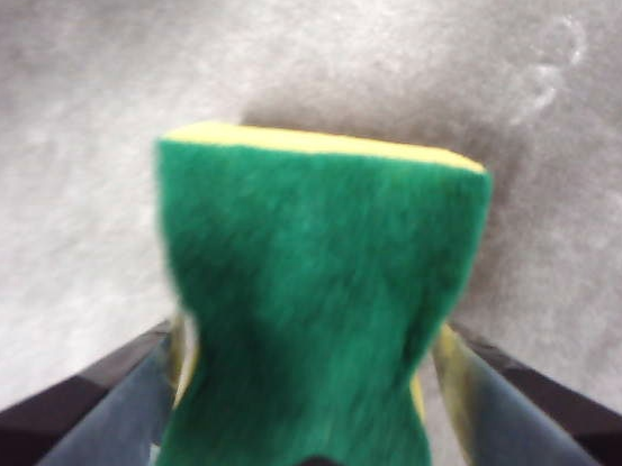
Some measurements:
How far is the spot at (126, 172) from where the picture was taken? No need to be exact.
0.14 metres.

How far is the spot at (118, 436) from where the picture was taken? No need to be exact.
0.10 metres.

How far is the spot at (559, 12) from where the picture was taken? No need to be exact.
0.13 metres.

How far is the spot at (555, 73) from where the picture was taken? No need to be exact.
0.13 metres.

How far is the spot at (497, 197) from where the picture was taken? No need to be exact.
0.13 metres.

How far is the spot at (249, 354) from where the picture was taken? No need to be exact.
0.11 metres.

